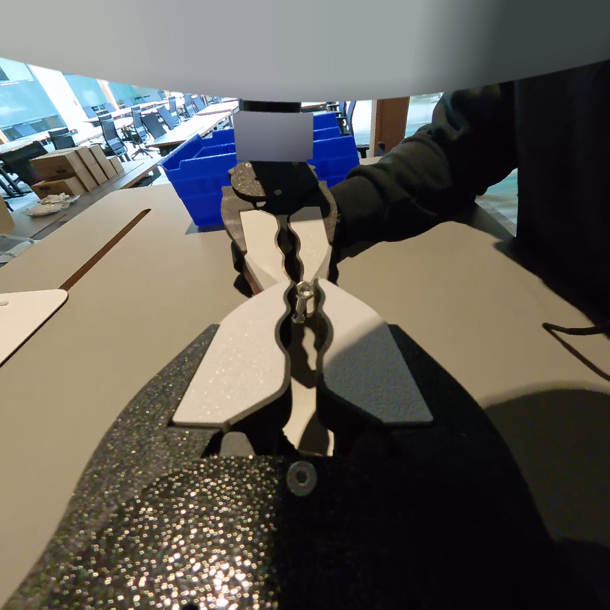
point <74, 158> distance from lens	80.0 in
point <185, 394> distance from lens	2.8 in
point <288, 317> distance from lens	4.0 in
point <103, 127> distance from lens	177.6 in
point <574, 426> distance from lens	6.4 in
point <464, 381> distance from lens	7.6 in
